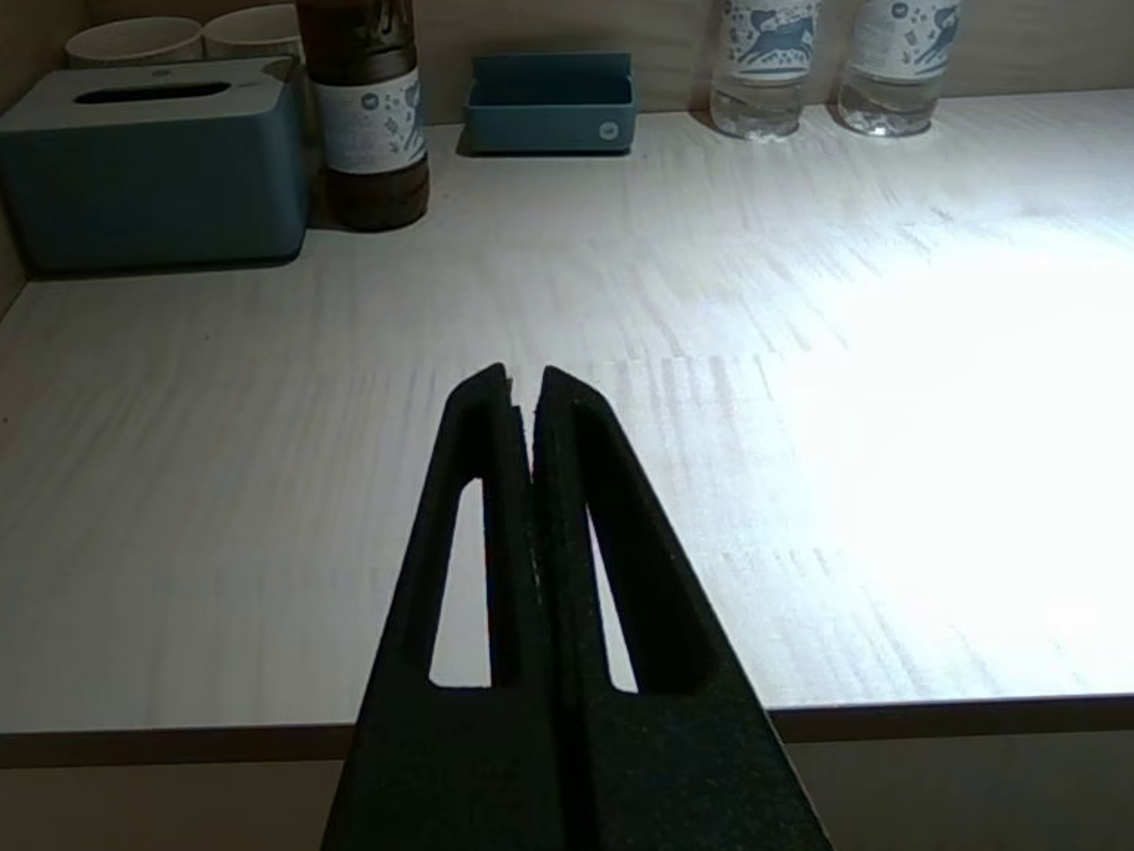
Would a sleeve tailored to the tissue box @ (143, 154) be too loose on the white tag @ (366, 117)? yes
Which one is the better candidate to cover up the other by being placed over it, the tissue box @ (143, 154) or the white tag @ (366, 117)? the tissue box
